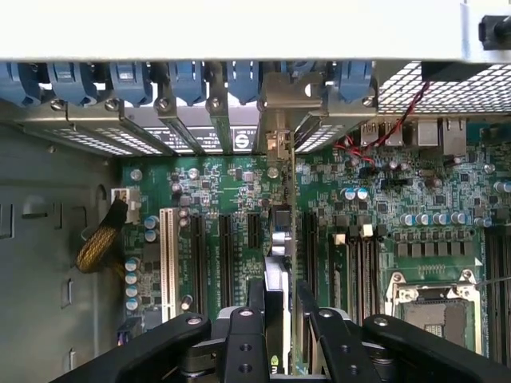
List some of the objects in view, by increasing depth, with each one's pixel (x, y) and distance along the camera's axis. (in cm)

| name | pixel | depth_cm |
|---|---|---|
| blue plastic latch | [19, 86] | 10.7 |
| blue plastic latch | [73, 83] | 10.8 |
| blue plastic latch | [132, 84] | 11.0 |
| blue plastic latch | [188, 84] | 11.0 |
| blue plastic latch | [243, 76] | 11.1 |
| blue plastic latch | [352, 77] | 11.2 |
| blue plastic latch | [295, 69] | 11.5 |
| green motherboard | [421, 219] | 23.2 |

